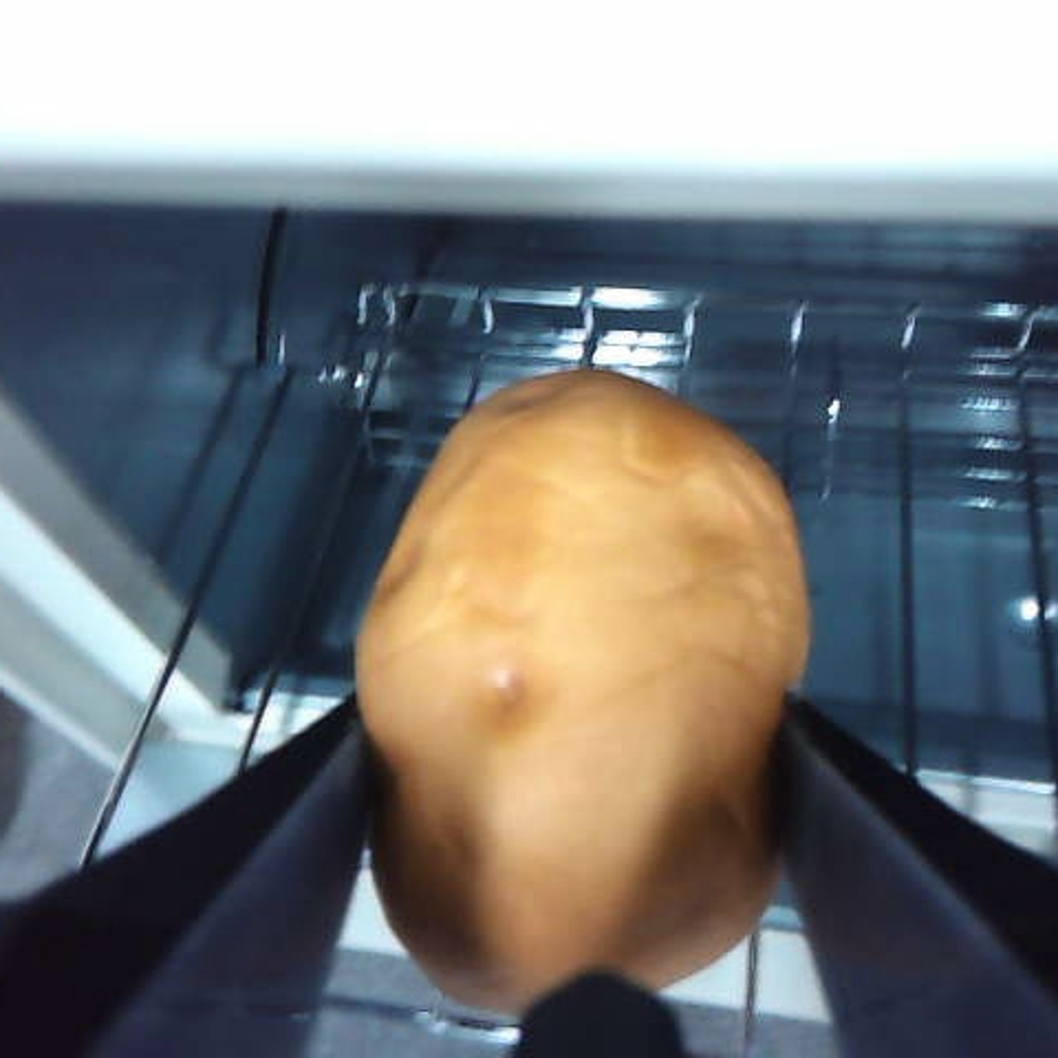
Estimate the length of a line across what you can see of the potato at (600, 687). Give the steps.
True span ≈ 5.3 cm
Endpoints: (361, 709), (802, 669)
Apparent span = √((802 − 361)² + (709 − 669)²) = 443 px
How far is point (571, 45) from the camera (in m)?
0.072
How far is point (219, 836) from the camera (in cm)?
9.0
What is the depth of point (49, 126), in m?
0.079
